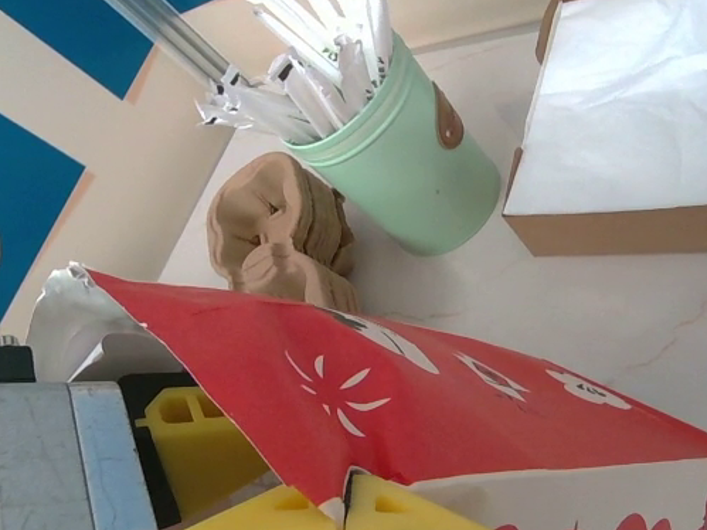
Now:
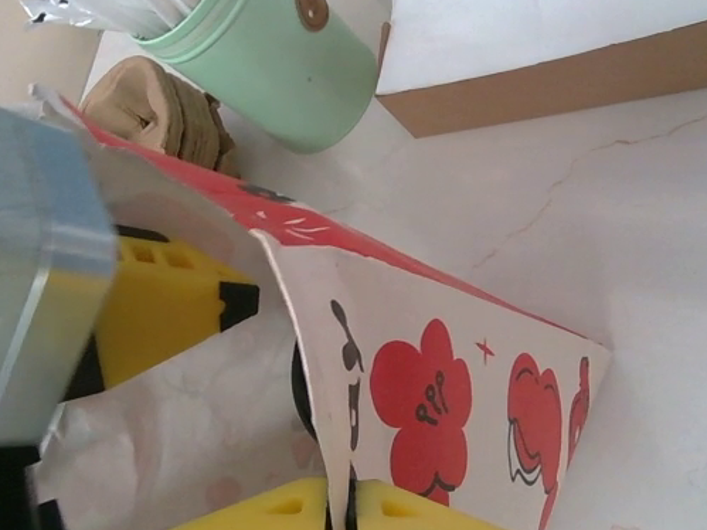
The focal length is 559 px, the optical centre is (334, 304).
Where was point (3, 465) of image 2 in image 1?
out of view
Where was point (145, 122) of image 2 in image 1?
[274, 209]
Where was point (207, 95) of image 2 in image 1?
[334, 191]
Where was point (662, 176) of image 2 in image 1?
out of view
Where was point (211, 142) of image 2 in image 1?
[334, 235]
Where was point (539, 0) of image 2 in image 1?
[679, 145]
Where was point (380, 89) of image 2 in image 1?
[507, 210]
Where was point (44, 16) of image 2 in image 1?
[215, 119]
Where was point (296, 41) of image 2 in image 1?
[431, 157]
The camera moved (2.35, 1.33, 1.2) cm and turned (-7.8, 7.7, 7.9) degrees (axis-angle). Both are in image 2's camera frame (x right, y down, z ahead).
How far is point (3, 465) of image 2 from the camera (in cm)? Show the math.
Match in image 1: out of view, so can't triangulate
Depth by eye ≈ 11.2 cm
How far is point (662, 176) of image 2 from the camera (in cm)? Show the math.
Match in image 1: out of view, so can't triangulate
Depth by eye ≈ 30.1 cm
